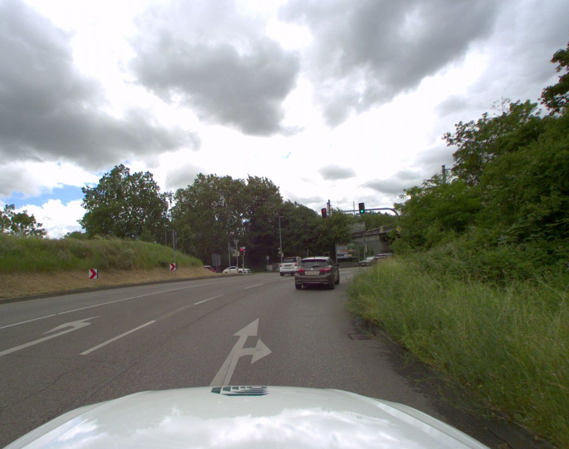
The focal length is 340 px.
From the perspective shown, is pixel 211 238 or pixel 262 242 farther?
pixel 262 242

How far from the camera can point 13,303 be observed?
1074 cm

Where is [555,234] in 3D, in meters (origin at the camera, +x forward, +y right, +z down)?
(11.21, 7.71, 0.35)

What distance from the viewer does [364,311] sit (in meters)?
7.09

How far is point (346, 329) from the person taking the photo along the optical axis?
7.45 m

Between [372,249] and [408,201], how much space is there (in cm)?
3485

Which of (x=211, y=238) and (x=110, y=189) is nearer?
(x=110, y=189)

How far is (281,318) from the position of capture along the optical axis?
8.59 metres

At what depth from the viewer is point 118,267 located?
21873mm

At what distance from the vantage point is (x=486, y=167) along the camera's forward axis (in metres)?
12.9

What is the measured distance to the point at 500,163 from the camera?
12.7m

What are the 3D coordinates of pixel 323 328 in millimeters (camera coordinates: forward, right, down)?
(7438, 796, 2242)

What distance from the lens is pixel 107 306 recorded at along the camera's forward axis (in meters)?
9.90

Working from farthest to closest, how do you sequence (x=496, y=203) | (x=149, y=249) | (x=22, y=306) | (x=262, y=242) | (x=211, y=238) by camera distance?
(x=262, y=242) → (x=211, y=238) → (x=149, y=249) → (x=496, y=203) → (x=22, y=306)

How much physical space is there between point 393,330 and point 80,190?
2092 inches

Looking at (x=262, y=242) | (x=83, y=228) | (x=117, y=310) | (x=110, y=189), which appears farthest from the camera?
(x=262, y=242)

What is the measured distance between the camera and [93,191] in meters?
48.1

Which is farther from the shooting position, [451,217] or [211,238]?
[211,238]

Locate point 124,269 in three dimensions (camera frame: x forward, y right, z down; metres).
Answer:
(22.53, -11.38, 3.12)

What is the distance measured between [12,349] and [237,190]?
62887mm

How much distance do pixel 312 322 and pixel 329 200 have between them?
228 feet

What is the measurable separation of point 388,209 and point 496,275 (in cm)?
2438

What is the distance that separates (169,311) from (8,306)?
5.97 metres
